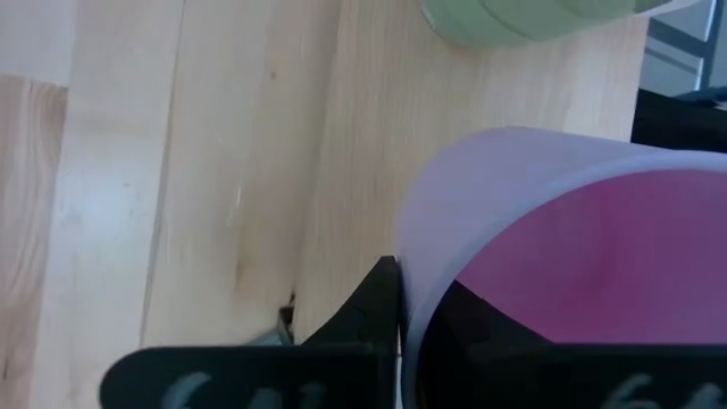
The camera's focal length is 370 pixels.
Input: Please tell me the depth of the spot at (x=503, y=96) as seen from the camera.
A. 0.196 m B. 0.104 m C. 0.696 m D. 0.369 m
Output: A. 0.196 m
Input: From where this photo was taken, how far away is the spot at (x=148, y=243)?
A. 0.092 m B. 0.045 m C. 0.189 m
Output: C. 0.189 m
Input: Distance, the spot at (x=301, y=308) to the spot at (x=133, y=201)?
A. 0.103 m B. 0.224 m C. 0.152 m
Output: A. 0.103 m
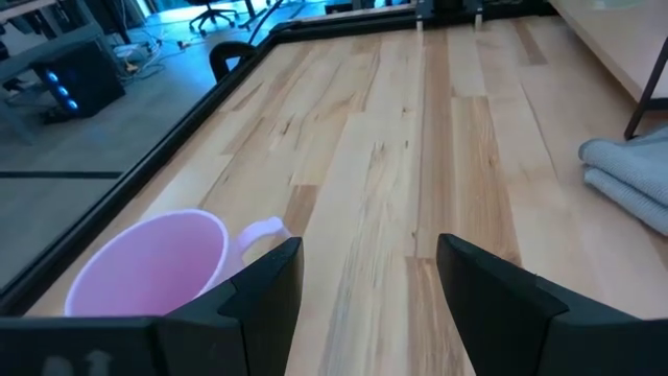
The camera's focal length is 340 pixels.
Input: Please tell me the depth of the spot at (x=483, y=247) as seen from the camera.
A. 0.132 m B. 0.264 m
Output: B. 0.264 m
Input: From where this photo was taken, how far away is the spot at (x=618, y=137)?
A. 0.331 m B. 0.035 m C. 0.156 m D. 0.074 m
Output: A. 0.331 m
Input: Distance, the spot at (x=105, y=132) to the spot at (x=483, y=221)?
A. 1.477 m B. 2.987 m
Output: B. 2.987 m
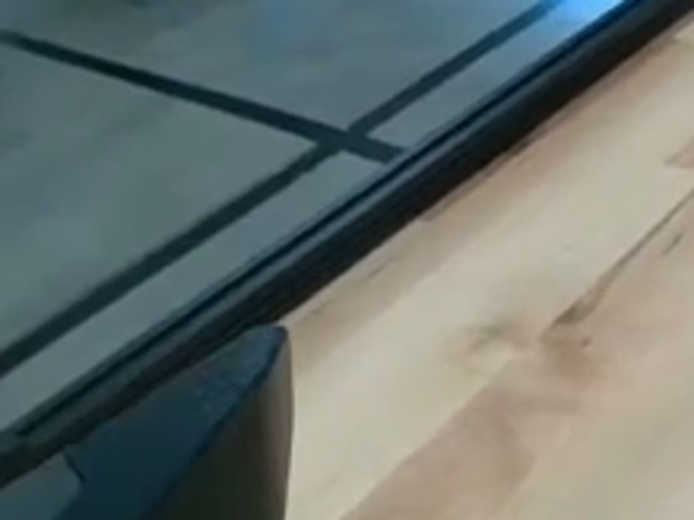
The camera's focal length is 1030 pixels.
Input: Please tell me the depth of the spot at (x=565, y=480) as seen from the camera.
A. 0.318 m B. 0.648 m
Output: A. 0.318 m
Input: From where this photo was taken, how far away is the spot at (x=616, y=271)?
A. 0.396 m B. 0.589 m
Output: A. 0.396 m
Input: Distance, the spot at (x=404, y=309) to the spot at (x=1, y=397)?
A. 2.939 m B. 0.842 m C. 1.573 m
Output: C. 1.573 m
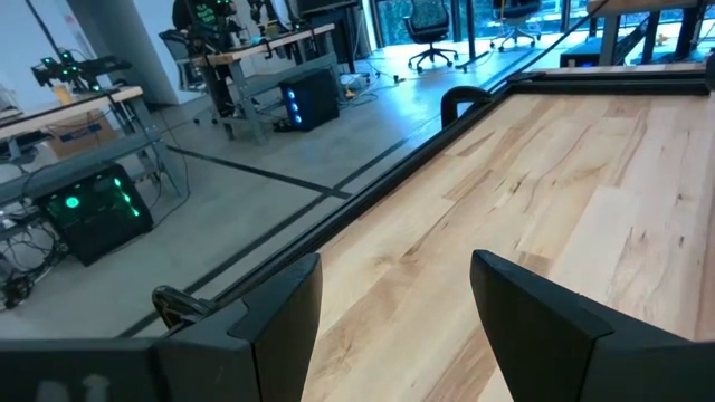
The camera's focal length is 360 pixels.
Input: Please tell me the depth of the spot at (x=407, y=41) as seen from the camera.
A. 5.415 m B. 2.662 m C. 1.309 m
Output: A. 5.415 m
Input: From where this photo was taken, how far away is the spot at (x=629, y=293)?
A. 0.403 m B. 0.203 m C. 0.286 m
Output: C. 0.286 m
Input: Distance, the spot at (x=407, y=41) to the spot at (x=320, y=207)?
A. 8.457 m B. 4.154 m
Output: B. 4.154 m
